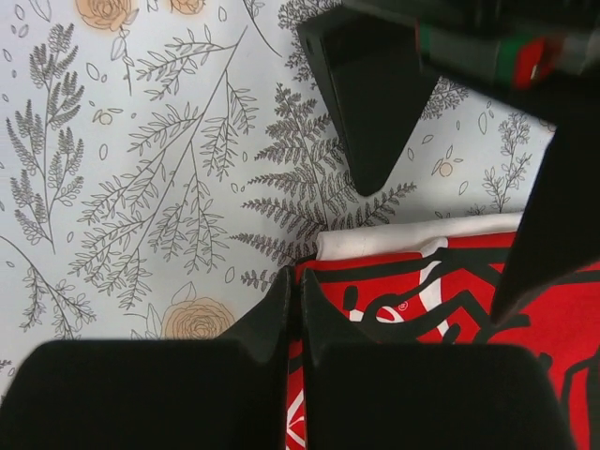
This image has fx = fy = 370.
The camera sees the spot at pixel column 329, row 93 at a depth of 15 cm.
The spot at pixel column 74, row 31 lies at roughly 18 cm from the camera.
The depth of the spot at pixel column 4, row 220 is 19 cm.
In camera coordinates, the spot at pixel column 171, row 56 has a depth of 18 cm.
